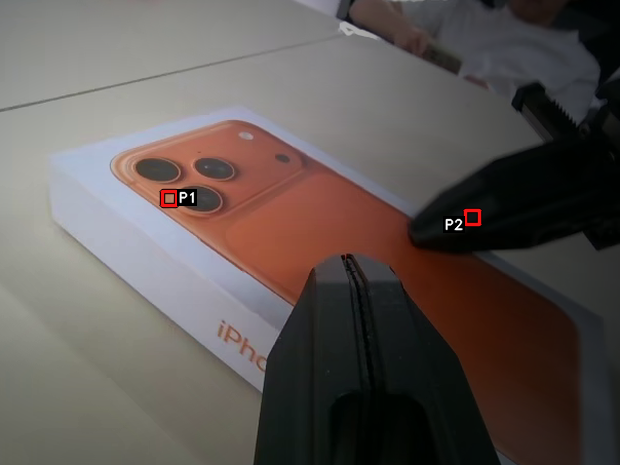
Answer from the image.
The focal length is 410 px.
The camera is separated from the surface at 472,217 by 0.140 m.
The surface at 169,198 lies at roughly 0.133 m from the camera.
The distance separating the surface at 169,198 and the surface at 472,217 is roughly 0.103 m.
